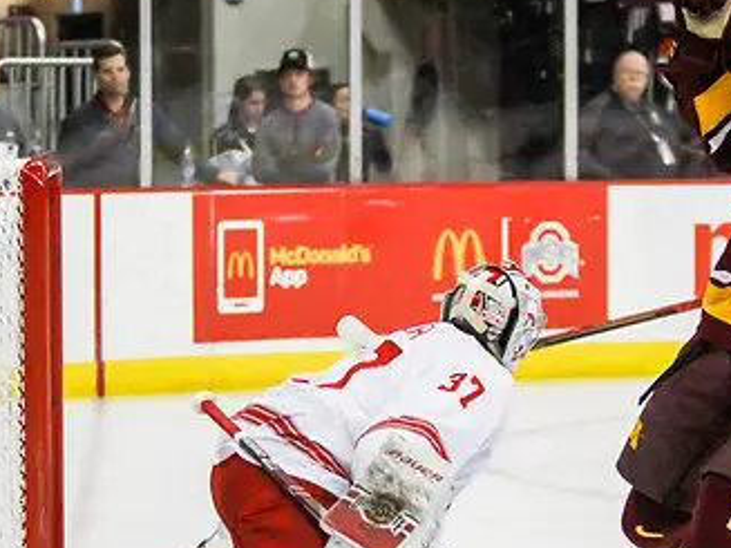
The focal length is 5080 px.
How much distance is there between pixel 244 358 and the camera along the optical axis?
17.0 meters

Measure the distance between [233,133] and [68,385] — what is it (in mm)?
2049

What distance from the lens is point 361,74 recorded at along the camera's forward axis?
18.6 metres

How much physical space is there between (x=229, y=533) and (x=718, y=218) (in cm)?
963

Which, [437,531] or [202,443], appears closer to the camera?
[437,531]

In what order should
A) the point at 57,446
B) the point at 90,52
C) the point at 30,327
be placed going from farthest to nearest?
the point at 90,52, the point at 57,446, the point at 30,327

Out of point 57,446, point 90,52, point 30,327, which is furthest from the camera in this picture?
point 90,52

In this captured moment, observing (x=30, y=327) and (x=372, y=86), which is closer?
(x=30, y=327)

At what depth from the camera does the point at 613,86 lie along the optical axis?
19086 mm

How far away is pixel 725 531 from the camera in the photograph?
7177 mm

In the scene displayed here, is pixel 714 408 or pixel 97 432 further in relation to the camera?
pixel 97 432

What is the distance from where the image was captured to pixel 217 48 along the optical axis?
18.3 meters

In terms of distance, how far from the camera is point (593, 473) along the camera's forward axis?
13.7 metres

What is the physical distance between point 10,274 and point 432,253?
9.68 meters

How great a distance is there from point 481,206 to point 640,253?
647mm

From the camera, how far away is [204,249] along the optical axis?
55.4ft

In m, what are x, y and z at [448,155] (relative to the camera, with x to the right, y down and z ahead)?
(0.31, -0.44, 18.93)

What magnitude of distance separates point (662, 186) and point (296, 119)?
1.34m

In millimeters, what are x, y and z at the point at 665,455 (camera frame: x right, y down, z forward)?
(458, 277, 7763)

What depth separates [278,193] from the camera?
17211mm

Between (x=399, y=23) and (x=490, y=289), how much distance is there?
34.5ft

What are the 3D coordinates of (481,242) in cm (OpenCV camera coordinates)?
(41, -11, 1776)

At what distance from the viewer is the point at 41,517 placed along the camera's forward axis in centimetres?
769
